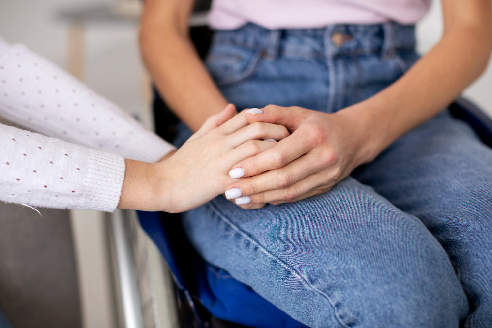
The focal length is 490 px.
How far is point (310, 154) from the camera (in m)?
0.586
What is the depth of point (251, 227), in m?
0.600
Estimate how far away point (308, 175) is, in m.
0.590
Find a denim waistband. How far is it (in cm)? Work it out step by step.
Position in the image: (322, 40)
Endpoints: (213, 41), (414, 40)
Apparent size = √((414 − 213)² + (41 − 40)²) = 201 px
Physical size ≈ 31.0 cm
Distance from the camera = focal length × physical size / apparent size = 490 × 31.0 / 201 = 75.6 cm
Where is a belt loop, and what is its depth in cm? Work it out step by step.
Position in the image: (388, 40)
Endpoints: (387, 57), (388, 21)
Apparent size = √((388 − 387)² + (57 − 21)²) = 36 px
Physical size ≈ 5.6 cm
Distance from the camera = focal length × physical size / apparent size = 490 × 5.6 / 36 = 76.2 cm
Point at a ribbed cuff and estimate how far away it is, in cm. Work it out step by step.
Position in the image: (103, 181)
Endpoints: (98, 210), (108, 153)
Apparent size = √((108 − 98)² + (210 − 153)²) = 58 px
Physical size ≈ 6.7 cm
Distance from the camera = focal length × physical size / apparent size = 490 × 6.7 / 58 = 56.6 cm
